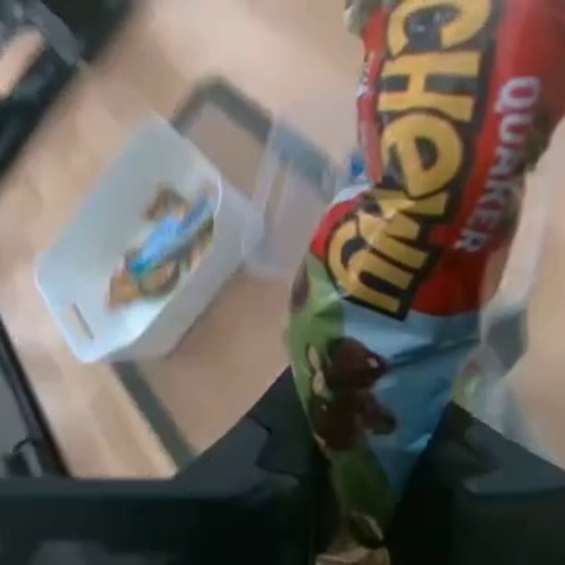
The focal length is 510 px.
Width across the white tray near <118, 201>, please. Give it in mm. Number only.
153

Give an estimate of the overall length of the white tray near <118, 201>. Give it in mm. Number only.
219

